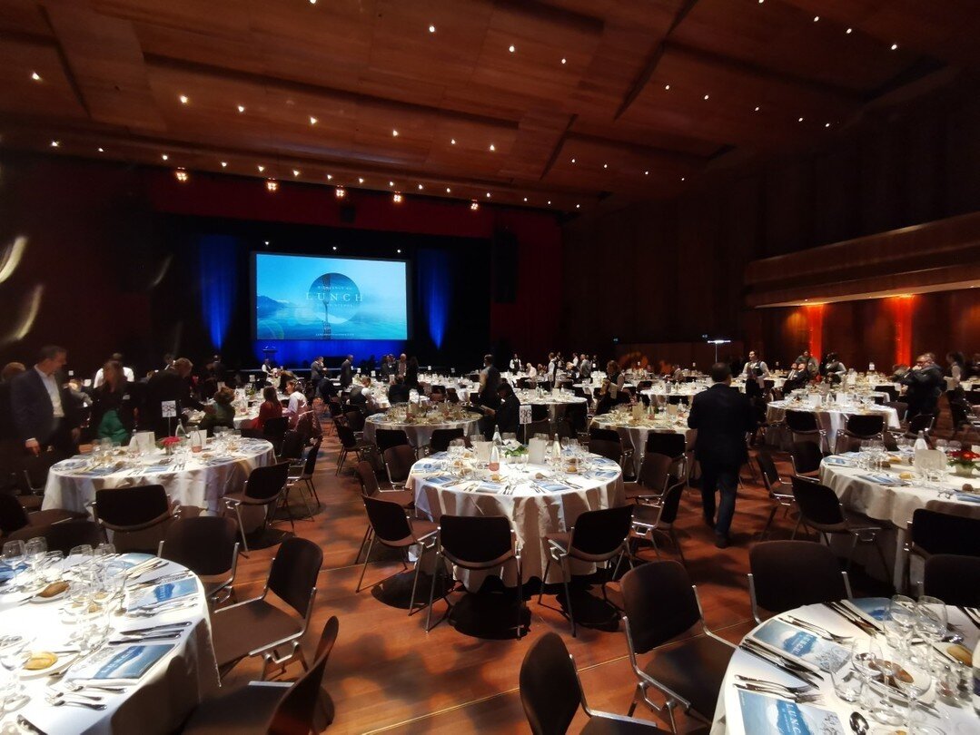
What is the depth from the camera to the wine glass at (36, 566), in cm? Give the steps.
Edges: (35, 537), (36, 588)
Real size across the view ≈ 24.8 cm
Apparent size = √((36 - 35)² + (588 - 537)²) = 51 px
Focal length ≈ 520 px
Depth = focal length × real size / apparent size = 520 × 24.8 / 51 = 252.9 cm
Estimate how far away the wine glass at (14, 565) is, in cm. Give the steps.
Edges: (8, 541), (8, 584)
Real size across the view ≈ 21.0 cm
Apparent size = 584 - 541 = 43 px
Depth = focal length × real size / apparent size = 520 × 21.0 / 43 = 254.0 cm
